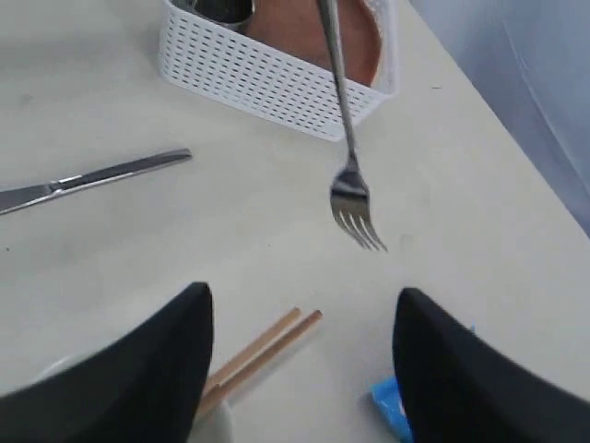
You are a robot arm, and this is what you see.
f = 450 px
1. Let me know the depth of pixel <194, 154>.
406 mm
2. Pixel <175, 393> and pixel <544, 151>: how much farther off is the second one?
750 mm
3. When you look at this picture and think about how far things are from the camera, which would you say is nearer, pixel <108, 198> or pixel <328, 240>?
pixel <108, 198>
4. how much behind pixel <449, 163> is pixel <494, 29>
288 mm
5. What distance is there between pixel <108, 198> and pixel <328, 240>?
193 mm
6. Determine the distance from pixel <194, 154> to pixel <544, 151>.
698 mm
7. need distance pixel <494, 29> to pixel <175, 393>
911 mm
